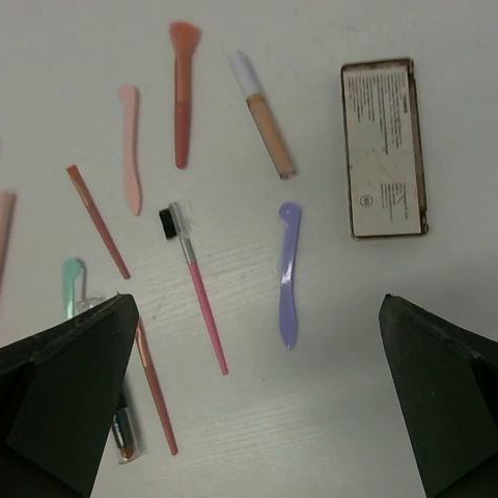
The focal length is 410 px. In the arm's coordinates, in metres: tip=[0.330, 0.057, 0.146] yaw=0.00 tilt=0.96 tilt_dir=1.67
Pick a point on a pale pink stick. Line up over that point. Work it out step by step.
Pale pink stick: at (129, 93)
Spot straight below the gripper: (287, 296)
Gap right in the picture ≈ -0.125 m
Gap up in the picture ≈ 0.161 m
Picture right, in the arm's axes = (cos(yaw), sin(yaw)) = (cos(0.00), sin(0.00)) = (1.000, 0.000)
Picture up, in the arm's axes = (-sin(yaw), cos(yaw)) = (0.000, 1.000)
Move = gap right × picture right + gap up × picture up = -0.125 × (1.000, 0.000) + 0.161 × (0.000, 1.000) = (-0.125, 0.161) m
New position = tip + move = (0.330, 0.057) + (-0.125, 0.161) = (0.205, 0.218) m
Distance to move = √((-0.125)² + 0.161²) = 0.204 m
Lined up to begin with (within 0.02 m)? 0.204 ≥ 0.02, so no
